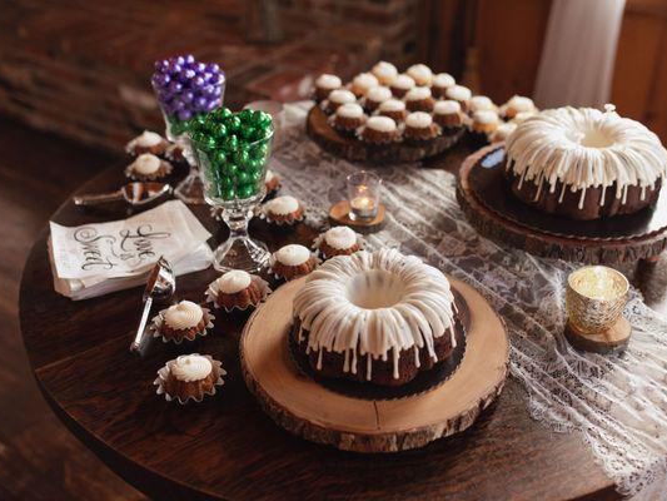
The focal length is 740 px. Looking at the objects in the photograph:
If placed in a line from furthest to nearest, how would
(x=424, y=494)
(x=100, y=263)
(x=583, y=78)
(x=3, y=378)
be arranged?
1. (x=583, y=78)
2. (x=3, y=378)
3. (x=100, y=263)
4. (x=424, y=494)

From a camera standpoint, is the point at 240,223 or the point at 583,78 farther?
the point at 583,78

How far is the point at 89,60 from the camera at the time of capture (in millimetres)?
3021

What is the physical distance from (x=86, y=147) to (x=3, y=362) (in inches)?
57.7

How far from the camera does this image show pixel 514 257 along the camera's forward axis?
1.42 m

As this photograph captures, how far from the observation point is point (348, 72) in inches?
110

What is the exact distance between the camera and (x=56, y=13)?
336cm

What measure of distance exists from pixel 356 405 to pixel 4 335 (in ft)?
5.60

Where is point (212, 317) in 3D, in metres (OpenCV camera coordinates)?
(-0.21, 0.11, 1.26)

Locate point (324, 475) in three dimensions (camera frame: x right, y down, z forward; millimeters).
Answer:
(-12, 300, 982)

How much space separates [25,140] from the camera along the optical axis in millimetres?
3528

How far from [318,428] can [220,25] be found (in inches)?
97.3

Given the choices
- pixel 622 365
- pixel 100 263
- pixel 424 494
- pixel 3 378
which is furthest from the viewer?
pixel 3 378

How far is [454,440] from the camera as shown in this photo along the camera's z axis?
1.02 metres

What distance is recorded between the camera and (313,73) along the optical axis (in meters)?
2.67

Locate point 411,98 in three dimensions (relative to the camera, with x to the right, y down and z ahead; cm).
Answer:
(19, -37, 179)

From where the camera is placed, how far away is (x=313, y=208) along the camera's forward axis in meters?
1.59

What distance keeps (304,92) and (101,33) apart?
106 cm

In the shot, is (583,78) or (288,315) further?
(583,78)

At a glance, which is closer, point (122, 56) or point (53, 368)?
point (53, 368)

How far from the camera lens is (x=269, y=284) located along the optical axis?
53.5 inches

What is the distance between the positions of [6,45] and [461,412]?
304 cm

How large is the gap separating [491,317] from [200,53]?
2.05 m
